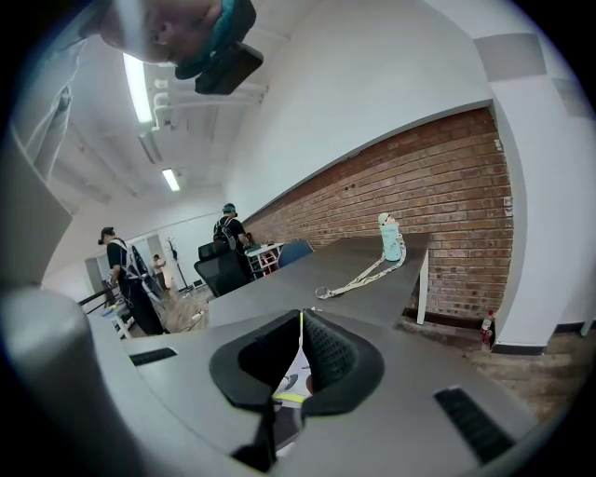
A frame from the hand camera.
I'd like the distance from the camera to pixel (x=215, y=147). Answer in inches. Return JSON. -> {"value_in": 112.0}
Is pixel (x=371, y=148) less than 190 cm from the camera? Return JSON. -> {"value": true}
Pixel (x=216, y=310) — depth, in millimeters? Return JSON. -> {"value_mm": 637}
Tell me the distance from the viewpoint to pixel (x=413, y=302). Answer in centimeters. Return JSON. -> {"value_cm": 102.8}
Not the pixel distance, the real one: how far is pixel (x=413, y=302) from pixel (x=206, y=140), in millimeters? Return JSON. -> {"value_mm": 4470}
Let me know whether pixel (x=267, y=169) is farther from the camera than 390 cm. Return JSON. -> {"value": false}
